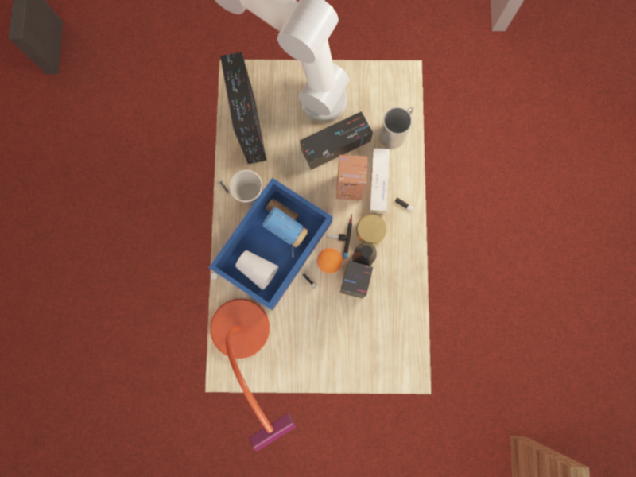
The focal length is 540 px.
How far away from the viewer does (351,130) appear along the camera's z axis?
1510 millimetres

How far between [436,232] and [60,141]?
1779mm

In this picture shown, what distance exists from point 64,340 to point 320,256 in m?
1.466

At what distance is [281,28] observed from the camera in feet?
4.168

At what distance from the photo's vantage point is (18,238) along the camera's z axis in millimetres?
2425

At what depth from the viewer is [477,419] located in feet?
7.477

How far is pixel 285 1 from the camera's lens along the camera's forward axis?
1.259 metres

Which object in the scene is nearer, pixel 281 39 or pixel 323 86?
pixel 281 39

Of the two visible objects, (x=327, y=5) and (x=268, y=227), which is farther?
(x=268, y=227)

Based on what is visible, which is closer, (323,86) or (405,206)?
(323,86)

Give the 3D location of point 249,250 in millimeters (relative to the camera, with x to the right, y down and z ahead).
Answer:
(-194, 35, 1523)

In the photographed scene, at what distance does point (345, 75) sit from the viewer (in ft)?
4.881

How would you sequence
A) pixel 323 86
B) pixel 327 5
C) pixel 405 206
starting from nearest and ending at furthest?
pixel 327 5 < pixel 323 86 < pixel 405 206

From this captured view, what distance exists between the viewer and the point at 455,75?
100.64 inches

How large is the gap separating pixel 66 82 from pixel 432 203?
5.930 feet

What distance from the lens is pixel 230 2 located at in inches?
54.04

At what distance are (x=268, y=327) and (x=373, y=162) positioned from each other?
1.795ft

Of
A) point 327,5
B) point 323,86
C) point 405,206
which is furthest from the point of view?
point 405,206

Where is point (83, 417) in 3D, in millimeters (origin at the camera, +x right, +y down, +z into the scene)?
(-994, 758, 2287)

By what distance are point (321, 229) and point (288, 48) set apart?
46.8cm

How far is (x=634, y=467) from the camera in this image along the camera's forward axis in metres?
2.242

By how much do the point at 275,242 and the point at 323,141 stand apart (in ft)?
1.032

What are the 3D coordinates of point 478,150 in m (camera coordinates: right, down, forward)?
(0.741, -0.405, 2.489)
